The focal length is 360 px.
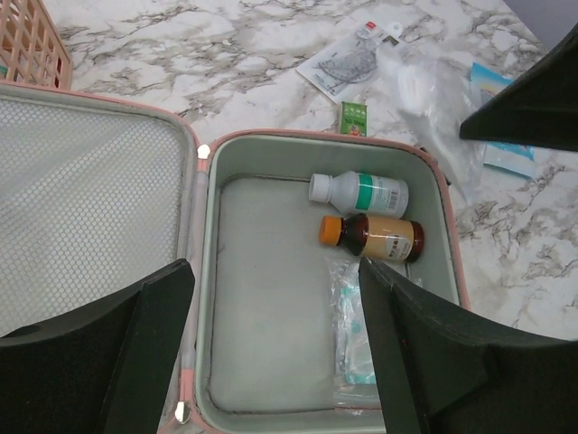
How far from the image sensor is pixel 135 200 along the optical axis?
269 mm

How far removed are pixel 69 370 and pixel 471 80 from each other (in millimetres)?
595

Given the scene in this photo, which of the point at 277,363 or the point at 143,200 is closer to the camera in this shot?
the point at 143,200

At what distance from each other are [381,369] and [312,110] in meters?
0.385

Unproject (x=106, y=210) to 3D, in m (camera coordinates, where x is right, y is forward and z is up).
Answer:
(-0.137, 0.260, 0.009)

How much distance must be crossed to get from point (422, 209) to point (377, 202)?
0.046 meters

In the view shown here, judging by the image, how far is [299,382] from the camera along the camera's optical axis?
322 mm

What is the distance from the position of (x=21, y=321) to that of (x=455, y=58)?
2.023 ft

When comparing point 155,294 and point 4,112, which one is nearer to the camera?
point 155,294

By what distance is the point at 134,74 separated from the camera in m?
0.422

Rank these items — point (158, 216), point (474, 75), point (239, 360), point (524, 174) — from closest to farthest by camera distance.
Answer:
1. point (158, 216)
2. point (239, 360)
3. point (524, 174)
4. point (474, 75)

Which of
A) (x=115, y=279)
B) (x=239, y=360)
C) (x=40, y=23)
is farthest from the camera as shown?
(x=40, y=23)

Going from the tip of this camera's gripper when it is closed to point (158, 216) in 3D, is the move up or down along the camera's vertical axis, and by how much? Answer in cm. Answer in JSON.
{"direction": "up", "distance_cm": 2.2}

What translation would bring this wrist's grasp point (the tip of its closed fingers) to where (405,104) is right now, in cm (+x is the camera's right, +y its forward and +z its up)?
(8.0, 8.0, 9.5)

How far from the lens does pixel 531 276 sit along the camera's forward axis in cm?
41.9

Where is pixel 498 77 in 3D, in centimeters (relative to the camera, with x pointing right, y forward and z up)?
(31.6, 53.5, 22.0)

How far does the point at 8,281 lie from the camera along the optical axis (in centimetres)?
22.6

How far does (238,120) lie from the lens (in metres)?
0.425

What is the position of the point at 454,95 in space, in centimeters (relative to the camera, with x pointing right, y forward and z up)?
(11.5, 24.9, 8.9)

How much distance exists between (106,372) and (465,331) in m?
0.079

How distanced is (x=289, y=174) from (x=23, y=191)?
0.233 metres

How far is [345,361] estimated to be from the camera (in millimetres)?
328

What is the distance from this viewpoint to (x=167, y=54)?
44.2cm

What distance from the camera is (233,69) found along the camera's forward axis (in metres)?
0.453

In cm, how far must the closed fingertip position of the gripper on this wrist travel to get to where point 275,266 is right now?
21.0

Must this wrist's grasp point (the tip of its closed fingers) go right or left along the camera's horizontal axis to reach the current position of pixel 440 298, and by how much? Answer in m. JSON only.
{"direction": "right", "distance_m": 0.048}
